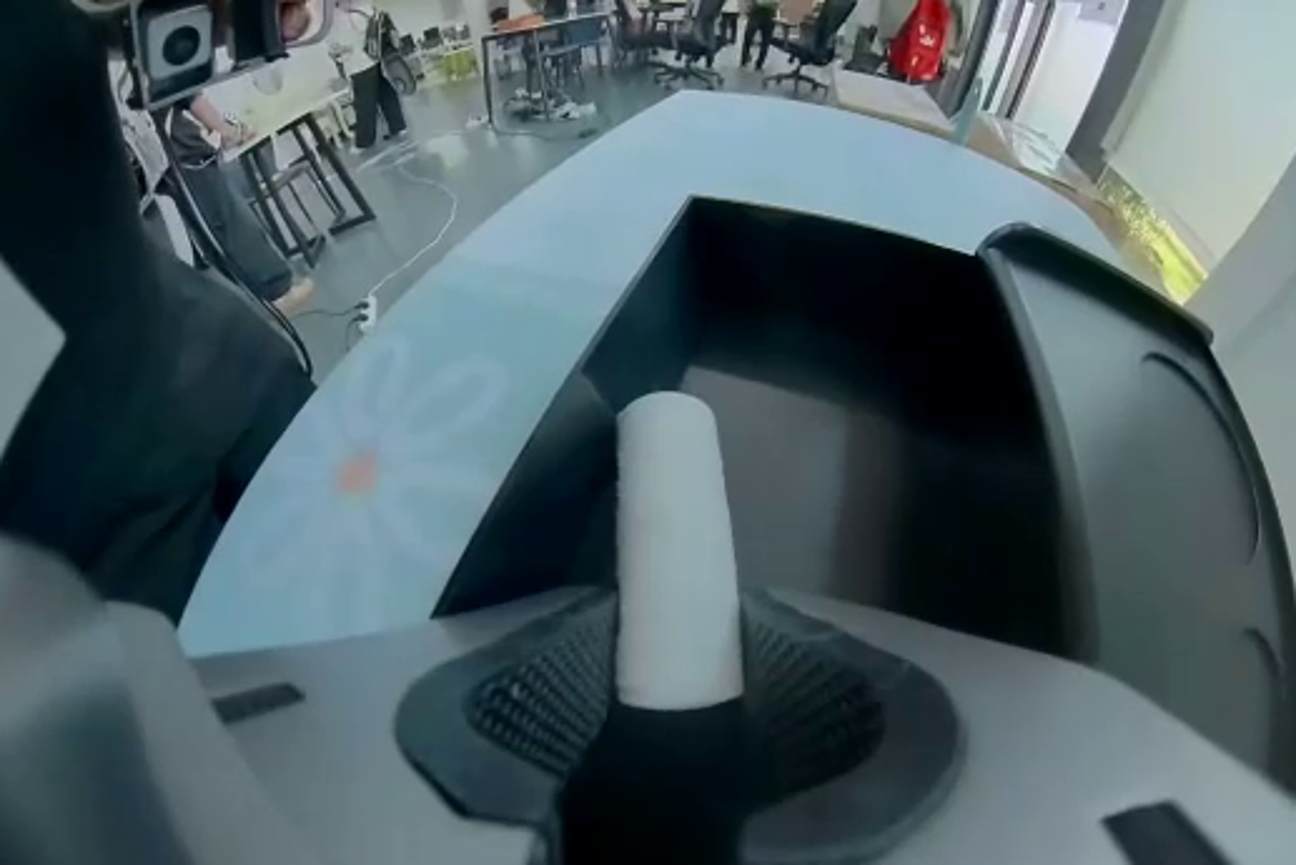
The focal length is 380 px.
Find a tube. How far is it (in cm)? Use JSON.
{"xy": [678, 530], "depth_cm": 10.6}
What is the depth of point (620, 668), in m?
0.096
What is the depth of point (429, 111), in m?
2.914
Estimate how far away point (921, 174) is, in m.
0.315
